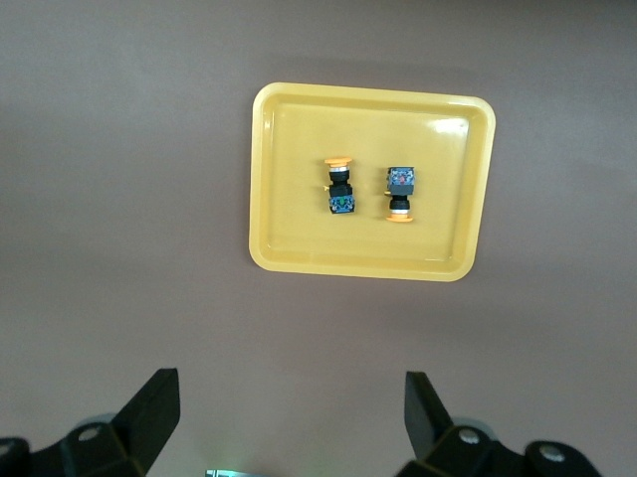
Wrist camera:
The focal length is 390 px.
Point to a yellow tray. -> (290, 199)
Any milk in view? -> no
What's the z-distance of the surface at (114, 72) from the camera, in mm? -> roughly 534 mm
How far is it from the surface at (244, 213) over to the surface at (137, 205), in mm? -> roughly 160 mm
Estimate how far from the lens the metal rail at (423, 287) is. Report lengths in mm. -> I can't answer that: there isn't a metal rail in the photo.
